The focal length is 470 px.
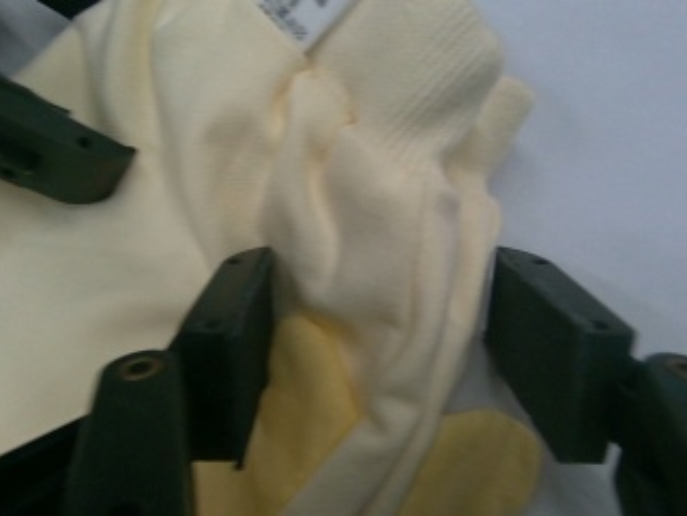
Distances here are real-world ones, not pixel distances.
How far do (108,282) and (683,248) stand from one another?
0.142m

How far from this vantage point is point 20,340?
0.117m

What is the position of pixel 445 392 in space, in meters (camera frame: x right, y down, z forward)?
(0.019, 0.024, 0.085)

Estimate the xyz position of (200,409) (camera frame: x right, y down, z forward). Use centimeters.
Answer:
(-2.1, 2.3, 7.0)

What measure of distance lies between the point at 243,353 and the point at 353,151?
0.045m

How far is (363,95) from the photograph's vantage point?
0.097m

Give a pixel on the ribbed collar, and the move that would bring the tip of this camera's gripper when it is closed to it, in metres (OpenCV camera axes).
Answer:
(411, 87), offset (0.006, -0.040, -0.020)

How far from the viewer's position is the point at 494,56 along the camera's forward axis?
0.089 metres

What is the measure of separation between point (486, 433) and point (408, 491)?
0.018m

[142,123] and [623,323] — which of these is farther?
[142,123]

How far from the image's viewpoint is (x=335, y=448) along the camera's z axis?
0.084 m

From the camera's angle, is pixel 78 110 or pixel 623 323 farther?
pixel 78 110

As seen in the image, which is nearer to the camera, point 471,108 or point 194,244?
point 471,108

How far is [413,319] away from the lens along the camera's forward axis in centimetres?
8.4

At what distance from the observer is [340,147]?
9.5 cm

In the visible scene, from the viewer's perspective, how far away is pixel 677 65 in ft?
0.433

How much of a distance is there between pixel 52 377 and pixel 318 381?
0.071m

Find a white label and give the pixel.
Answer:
[299, 18]

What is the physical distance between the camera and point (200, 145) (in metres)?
0.111
